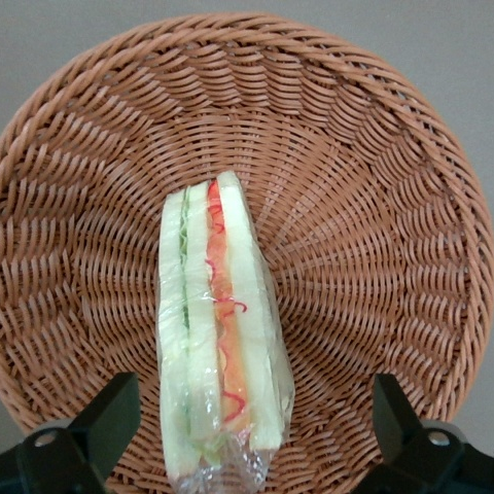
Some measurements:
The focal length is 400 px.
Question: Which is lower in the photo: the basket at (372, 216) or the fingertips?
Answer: the fingertips

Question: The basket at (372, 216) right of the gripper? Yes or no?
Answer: yes

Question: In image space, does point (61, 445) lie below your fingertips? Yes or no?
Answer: yes

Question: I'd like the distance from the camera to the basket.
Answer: 10.1 inches

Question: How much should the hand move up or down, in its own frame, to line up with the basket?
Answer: up: 2.3 inches

